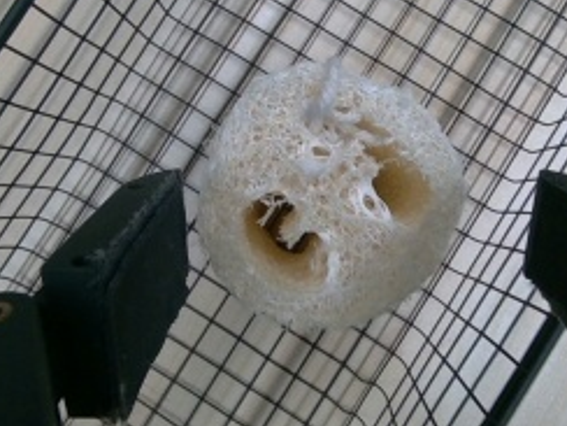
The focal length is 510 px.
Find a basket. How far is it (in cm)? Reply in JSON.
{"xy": [547, 8], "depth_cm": 19.4}
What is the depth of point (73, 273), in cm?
6.4
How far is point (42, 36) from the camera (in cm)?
19.8
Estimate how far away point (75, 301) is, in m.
0.07
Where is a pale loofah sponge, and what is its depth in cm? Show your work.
Location: (333, 196)
Edge pixels: (213, 142), (443, 257)
Span in pixels = √((443 − 213)² + (257 − 142)²) = 257 px
True span ≈ 6.0 cm
Distance = focal length × true span ÷ span in pixels = 510 × 6.0 ÷ 257 = 11.9 cm
